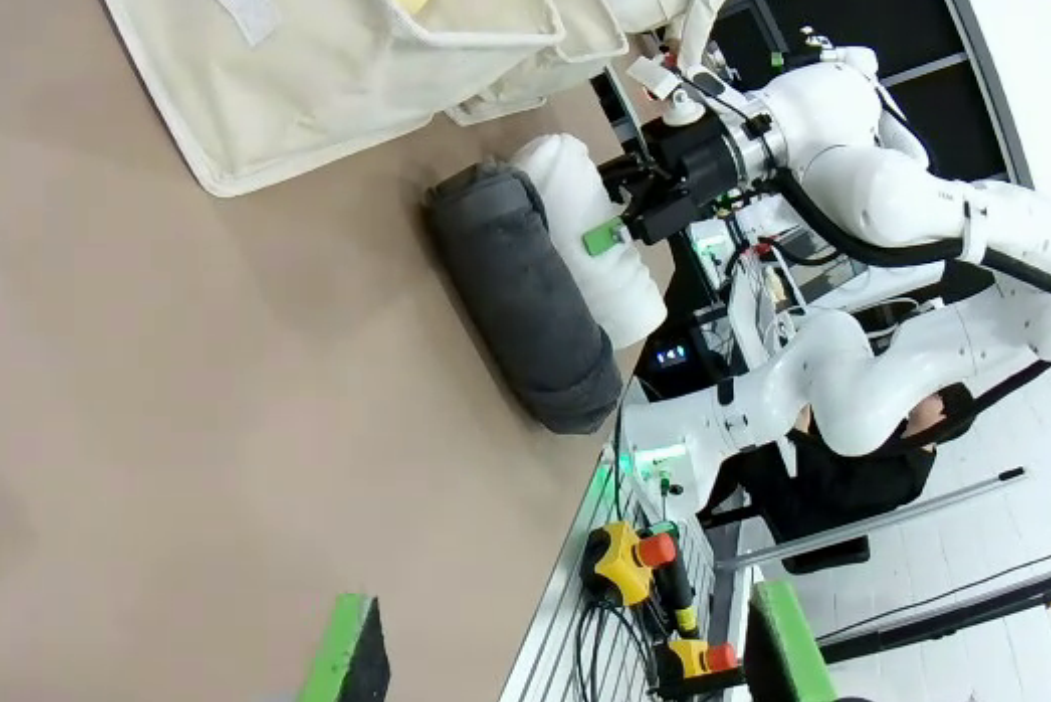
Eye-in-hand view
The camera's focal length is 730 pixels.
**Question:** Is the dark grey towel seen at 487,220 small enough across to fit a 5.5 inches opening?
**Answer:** Yes.

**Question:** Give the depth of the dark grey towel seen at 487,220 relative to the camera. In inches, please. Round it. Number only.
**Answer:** 19

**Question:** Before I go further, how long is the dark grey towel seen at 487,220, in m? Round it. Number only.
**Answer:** 0.21

